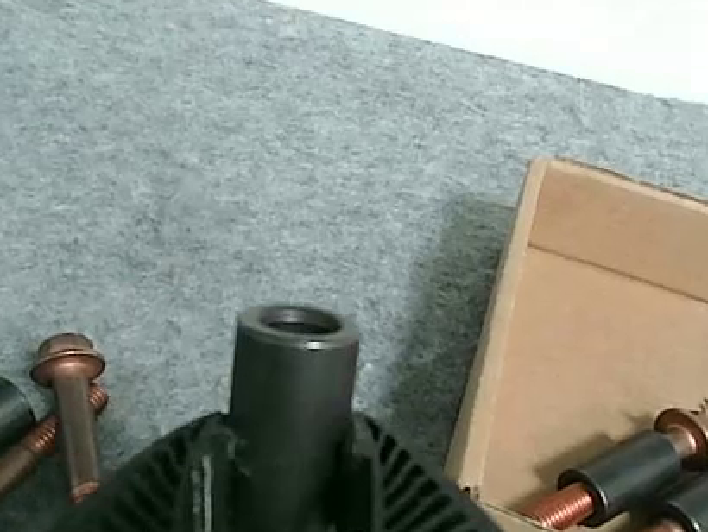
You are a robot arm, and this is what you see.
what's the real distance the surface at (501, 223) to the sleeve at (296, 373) approximately 8.9 in
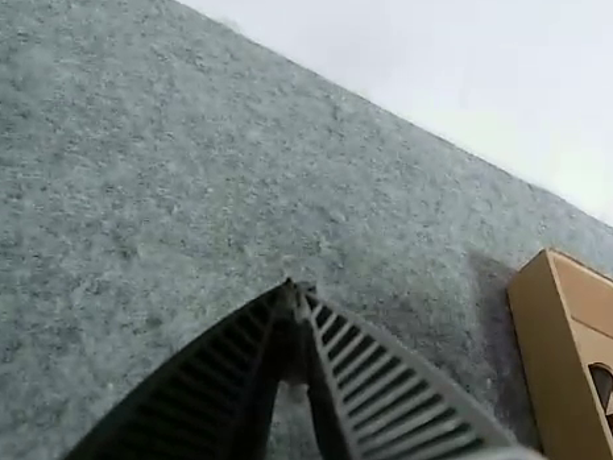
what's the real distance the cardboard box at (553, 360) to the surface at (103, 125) approximately 10.6 in
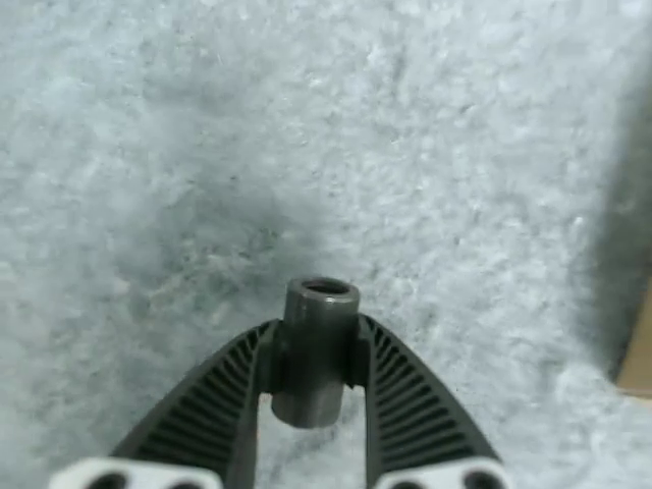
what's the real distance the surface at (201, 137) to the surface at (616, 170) approximately 7.2 in
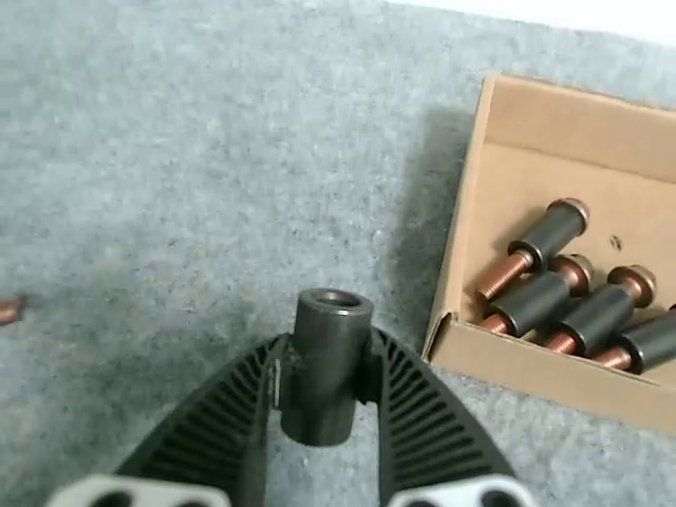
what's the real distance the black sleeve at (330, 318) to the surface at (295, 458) approximately 2.9 in
